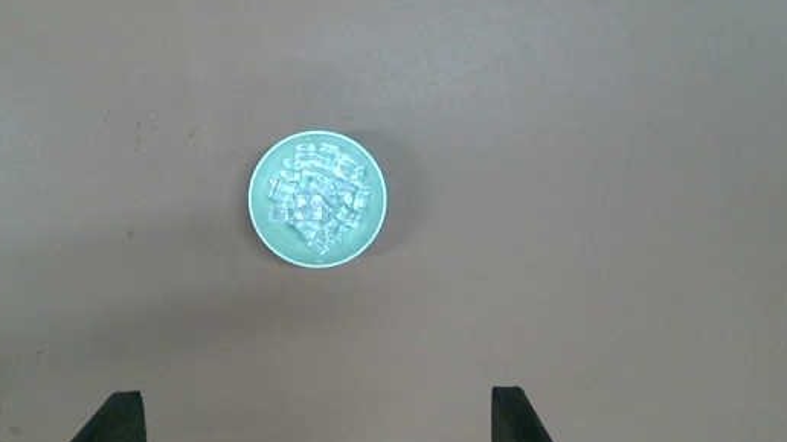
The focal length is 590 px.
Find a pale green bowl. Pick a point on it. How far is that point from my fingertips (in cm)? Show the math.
Where the fingertips would meet: at (318, 400), depth ≈ 16.4 cm
Pale green bowl: at (281, 237), depth ≈ 59.9 cm
Forward = object depth − fingertip depth = 59.9 − 16.4 = 43.5 cm
Right of the fingertips ≈ -6.6 cm
Down from the fingertips ≈ -0.7 cm
Straight-line distance = √(forward² + right² + down²) = √(43.5² + (-6.6)² + (-0.7)²) = 44.0 cm
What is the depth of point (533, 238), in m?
0.64
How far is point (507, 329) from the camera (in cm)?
64.4
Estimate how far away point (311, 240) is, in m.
0.60
